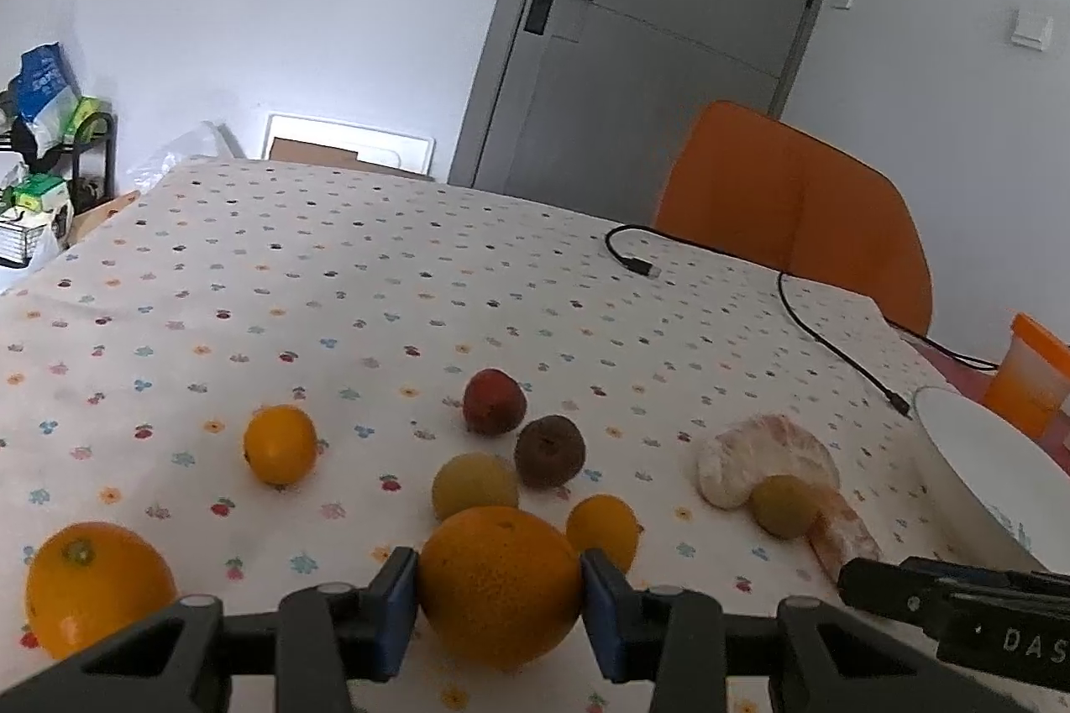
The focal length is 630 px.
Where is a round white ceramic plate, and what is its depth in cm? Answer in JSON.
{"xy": [1005, 499], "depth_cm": 32.3}
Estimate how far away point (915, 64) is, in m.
1.048
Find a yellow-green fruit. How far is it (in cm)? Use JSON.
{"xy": [474, 480], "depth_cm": 18.9}
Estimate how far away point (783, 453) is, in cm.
26.6
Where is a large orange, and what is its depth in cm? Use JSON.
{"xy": [497, 579], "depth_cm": 13.1}
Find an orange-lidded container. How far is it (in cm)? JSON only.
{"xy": [1038, 374], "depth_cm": 42.4}
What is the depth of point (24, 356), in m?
0.197
